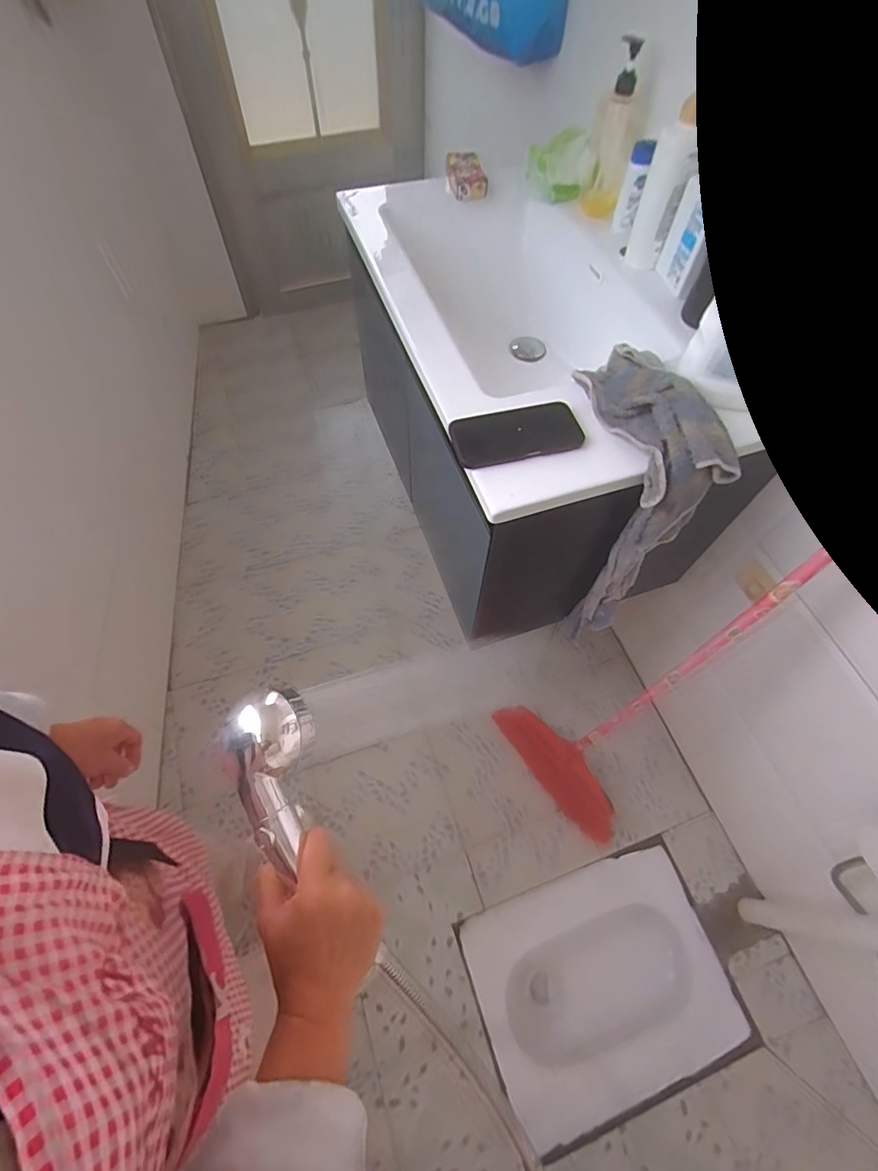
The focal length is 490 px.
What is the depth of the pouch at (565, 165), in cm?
88.0
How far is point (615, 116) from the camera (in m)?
0.770
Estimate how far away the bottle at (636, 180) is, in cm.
78.1
